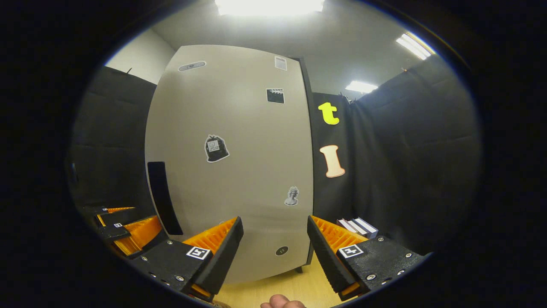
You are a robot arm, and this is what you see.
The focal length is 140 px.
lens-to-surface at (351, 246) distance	6.2 centimeters
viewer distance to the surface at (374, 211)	71.9 centimeters
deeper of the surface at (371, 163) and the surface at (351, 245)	the surface at (371, 163)
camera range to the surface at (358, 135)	100.9 centimeters
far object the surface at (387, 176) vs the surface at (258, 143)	the surface at (387, 176)
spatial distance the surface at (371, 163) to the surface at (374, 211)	42.9 centimeters
